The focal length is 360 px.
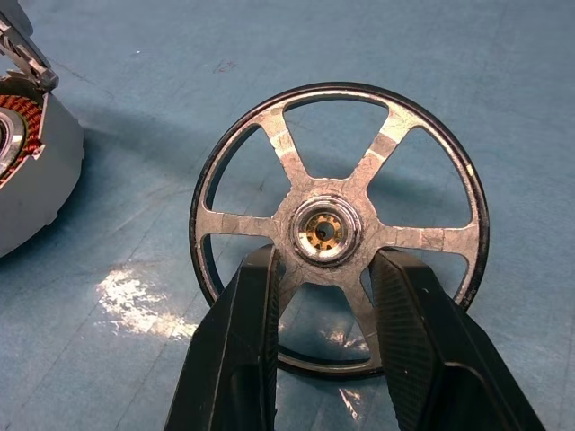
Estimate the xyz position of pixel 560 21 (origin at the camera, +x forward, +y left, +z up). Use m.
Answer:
(0.178, -0.141, 0.098)

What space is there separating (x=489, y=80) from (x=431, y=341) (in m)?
0.154

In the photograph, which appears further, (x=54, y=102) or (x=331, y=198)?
(x=54, y=102)

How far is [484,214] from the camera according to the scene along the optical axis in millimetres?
91

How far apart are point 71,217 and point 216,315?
4.99 inches

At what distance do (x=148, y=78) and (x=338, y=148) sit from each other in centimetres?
12.3

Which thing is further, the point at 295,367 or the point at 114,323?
the point at 114,323

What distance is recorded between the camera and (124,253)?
14.9cm

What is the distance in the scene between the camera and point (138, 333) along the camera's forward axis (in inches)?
5.16

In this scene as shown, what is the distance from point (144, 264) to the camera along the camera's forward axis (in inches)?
5.70

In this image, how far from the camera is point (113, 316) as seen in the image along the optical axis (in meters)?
0.136

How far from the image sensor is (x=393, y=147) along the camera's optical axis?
0.095 meters

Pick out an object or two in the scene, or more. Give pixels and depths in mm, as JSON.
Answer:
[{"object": "brass-coloured bore", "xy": [324, 232], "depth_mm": 97}]

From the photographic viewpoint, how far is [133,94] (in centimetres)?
20.0

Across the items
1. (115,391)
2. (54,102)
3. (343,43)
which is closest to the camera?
(115,391)

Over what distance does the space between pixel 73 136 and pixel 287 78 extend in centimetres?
10.8

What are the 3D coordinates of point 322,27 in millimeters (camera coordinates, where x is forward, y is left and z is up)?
(204, -23, 109)

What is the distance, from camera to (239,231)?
0.334ft
